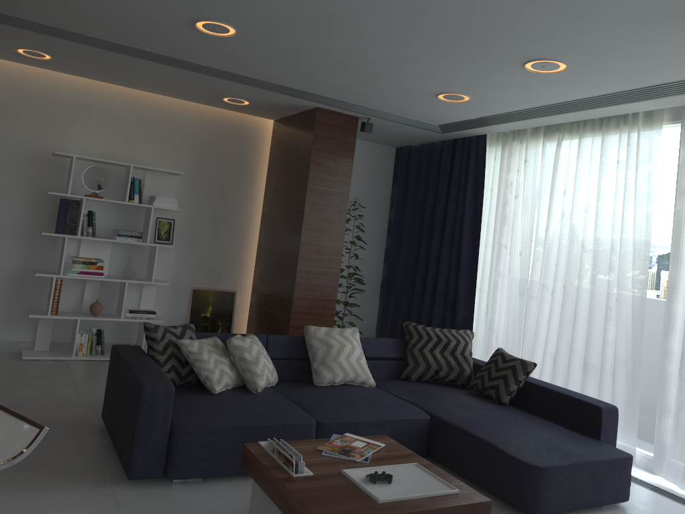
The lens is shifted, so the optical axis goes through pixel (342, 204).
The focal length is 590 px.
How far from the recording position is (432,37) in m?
3.38

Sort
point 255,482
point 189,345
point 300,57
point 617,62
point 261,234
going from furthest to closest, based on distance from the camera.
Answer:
1. point 261,234
2. point 300,57
3. point 189,345
4. point 617,62
5. point 255,482

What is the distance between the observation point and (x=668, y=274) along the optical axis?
421 cm

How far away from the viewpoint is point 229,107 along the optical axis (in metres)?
6.00

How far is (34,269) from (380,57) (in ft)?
12.3

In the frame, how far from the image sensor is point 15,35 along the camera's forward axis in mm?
4373

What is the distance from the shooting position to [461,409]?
392 centimetres

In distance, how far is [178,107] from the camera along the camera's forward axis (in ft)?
19.7

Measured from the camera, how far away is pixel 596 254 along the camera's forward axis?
15.1ft

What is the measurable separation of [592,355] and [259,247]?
336cm

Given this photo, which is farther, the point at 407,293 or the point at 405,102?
the point at 407,293

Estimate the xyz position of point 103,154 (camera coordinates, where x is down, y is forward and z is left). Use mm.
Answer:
(-472, 5664, 2293)

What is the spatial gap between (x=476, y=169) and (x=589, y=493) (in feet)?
10.9

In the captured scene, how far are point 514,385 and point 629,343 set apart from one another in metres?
0.94

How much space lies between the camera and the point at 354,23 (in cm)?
332

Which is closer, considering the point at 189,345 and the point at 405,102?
the point at 189,345

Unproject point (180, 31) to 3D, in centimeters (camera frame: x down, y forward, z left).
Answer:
(-112, 382, 105)

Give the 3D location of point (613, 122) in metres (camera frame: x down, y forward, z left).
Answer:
(-0.65, 4.69, -2.15)

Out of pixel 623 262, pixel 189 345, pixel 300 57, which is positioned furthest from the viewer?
pixel 623 262

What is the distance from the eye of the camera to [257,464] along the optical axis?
8.50 ft

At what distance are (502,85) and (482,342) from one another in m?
2.64

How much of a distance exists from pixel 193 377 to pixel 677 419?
316 cm
